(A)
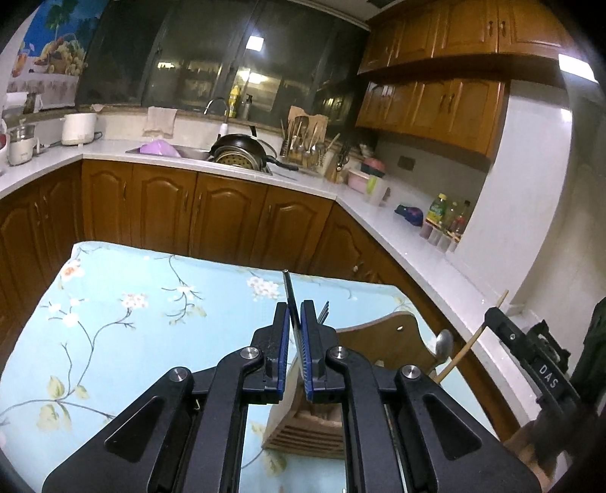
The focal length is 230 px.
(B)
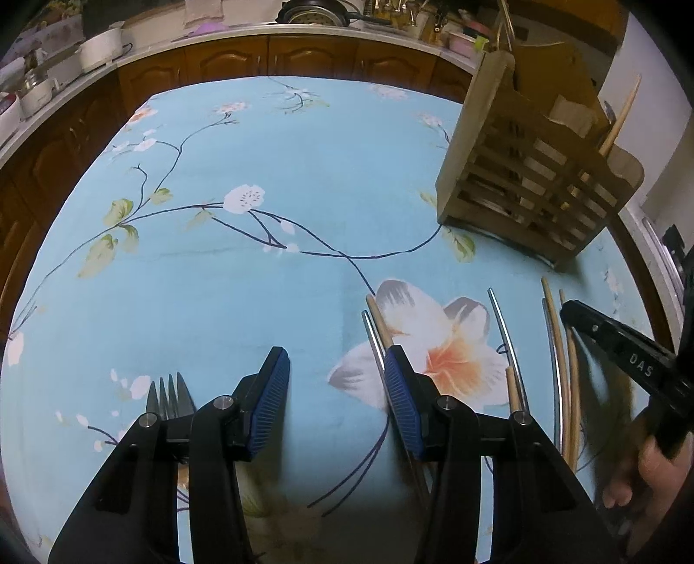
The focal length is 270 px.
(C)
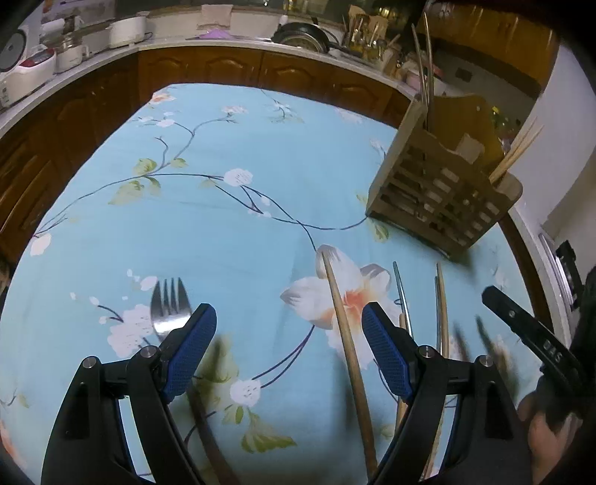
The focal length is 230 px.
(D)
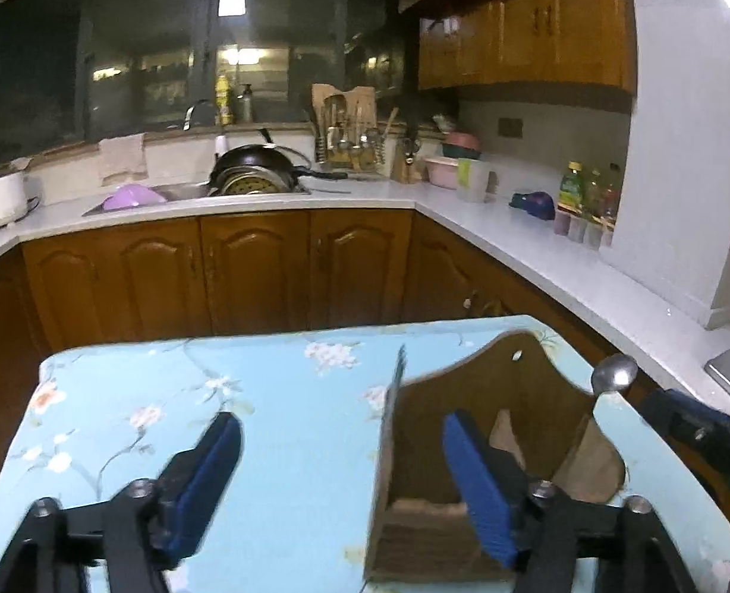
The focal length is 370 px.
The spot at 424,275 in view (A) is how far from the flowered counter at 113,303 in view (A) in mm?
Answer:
727 millimeters
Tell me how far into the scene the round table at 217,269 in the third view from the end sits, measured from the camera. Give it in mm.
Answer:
145 millimeters
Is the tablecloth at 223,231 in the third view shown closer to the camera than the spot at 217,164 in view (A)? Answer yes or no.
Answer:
Yes
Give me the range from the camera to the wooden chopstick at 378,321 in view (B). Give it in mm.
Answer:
141 millimeters
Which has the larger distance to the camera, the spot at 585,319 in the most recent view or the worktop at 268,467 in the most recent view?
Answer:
The spot at 585,319 in the most recent view
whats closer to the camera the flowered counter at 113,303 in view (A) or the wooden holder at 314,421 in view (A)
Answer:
The wooden holder
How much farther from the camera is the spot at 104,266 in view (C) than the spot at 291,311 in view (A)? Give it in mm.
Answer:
20 millimeters
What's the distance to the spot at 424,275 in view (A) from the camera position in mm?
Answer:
591 millimeters
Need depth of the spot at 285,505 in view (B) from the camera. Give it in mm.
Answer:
88 millimeters
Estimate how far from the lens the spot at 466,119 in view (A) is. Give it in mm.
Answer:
664 millimeters
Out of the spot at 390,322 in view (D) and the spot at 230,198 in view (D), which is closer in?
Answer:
The spot at 230,198 in view (D)
